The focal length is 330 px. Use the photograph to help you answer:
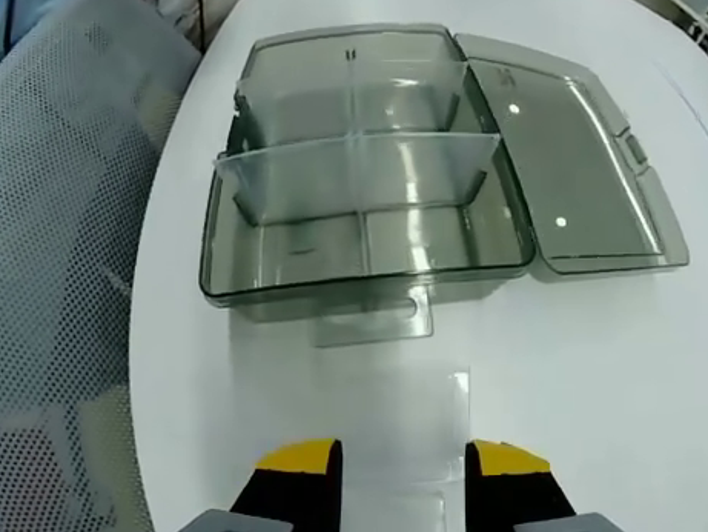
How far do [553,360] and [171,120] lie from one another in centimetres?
32.5

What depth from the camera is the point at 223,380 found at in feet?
0.445

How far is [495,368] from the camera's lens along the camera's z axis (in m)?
0.128

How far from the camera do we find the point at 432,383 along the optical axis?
0.129m

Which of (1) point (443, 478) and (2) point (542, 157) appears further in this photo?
(2) point (542, 157)

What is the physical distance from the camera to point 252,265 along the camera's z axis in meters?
0.152

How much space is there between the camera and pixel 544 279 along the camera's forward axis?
0.348 ft

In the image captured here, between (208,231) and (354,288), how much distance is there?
0.190 ft

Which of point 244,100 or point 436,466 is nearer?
point 436,466

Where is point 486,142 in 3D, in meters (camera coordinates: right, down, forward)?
(0.049, -0.049, 0.111)

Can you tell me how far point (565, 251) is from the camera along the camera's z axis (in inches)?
4.55

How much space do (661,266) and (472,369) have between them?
0.111 meters

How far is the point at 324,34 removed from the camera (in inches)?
6.19

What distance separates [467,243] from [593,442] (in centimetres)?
12.0

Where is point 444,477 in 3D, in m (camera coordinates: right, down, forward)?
(0.036, 0.090, 0.113)

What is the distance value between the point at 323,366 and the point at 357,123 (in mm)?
137

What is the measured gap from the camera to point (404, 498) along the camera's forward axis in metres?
0.111

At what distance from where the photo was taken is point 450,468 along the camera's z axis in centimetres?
11.4

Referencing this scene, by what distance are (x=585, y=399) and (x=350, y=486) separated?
11.9 cm

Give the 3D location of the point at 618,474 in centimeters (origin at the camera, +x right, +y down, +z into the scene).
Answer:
(13.3, 10.6, 9.9)
